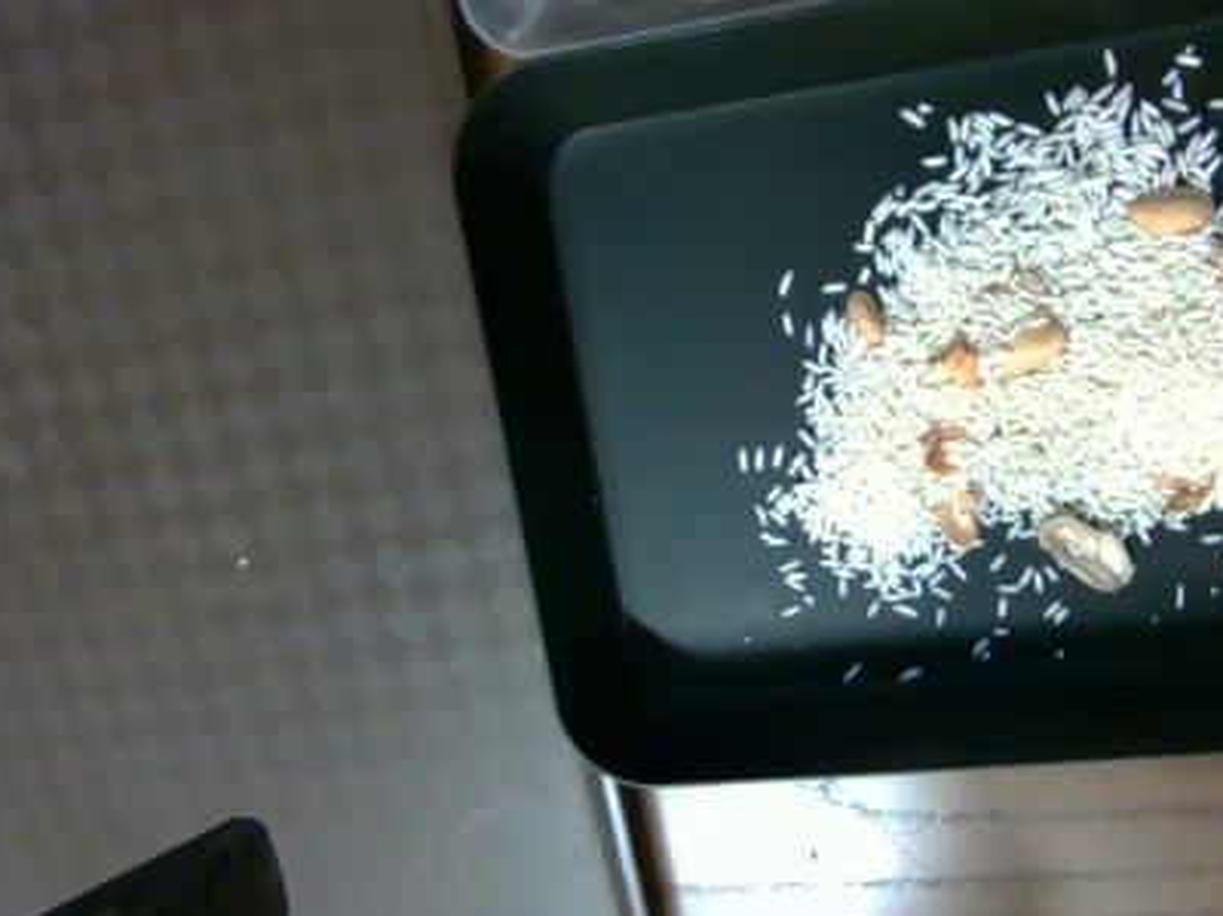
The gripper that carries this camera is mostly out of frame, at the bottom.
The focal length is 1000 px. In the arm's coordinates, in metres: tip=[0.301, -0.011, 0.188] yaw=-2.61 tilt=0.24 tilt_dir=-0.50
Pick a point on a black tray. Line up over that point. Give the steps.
Black tray: at (678, 163)
Spot straight below the gripper: (848, 516)
Gap right in the picture ≈ -0.048 m
Gap up in the picture ≈ 0.096 m
Picture right, in the arm's axes = (cos(yaw), sin(yaw)) = (cos(-2.61), sin(-2.61)) = (-0.862, -0.507)
Picture up, in the arm's axes = (-sin(yaw), cos(yaw)) = (0.507, -0.862)
Move = gap right * picture right + gap up * picture up = -0.048 * (-0.862, -0.507) + 0.096 * (0.507, -0.862) = (0.090, -0.058) m
Target = tip + move = (0.301, -0.011) + (0.090, -0.058) = (0.391, -0.069) m
Length of the move = sqrt(0.090^2 + (-0.058)^2) = 0.107 m
Already lined up (within 0.02 m)? 0.107 >= 0.02, so no
